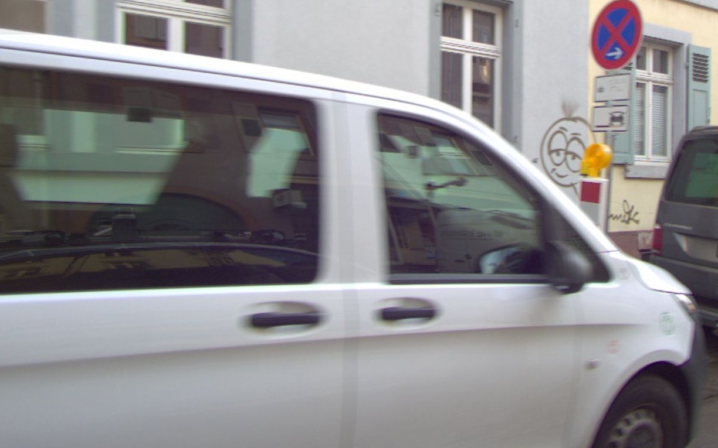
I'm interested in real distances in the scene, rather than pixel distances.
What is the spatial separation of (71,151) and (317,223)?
2.24ft

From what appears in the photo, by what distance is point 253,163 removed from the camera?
1784mm

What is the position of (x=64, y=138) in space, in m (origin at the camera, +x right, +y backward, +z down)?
(-0.73, -1.52, -0.21)

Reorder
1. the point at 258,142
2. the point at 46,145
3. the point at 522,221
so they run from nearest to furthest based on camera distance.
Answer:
the point at 46,145 → the point at 258,142 → the point at 522,221

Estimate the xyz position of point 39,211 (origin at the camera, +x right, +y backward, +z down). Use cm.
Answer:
(-79, -152, -3)

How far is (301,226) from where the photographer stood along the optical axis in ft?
6.13

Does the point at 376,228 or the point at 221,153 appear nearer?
the point at 221,153

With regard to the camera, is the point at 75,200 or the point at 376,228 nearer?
the point at 75,200

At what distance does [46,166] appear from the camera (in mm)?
1514

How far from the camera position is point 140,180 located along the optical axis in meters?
1.63

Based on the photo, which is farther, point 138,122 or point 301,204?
point 301,204

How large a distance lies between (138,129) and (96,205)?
0.76 feet

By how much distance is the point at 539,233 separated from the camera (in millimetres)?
2353

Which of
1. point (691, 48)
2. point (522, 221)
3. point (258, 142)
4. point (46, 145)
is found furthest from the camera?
point (691, 48)

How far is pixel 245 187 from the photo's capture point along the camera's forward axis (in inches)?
73.1

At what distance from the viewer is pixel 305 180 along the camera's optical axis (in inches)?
68.0

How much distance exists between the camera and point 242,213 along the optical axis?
5.84ft

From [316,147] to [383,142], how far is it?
0.24 metres

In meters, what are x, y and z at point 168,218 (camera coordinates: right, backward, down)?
(-0.50, -1.60, -0.02)

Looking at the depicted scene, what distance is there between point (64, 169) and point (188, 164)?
1.03 ft

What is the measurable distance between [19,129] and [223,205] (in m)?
0.52

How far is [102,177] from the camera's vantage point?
5.12ft

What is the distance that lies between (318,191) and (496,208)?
0.77 metres
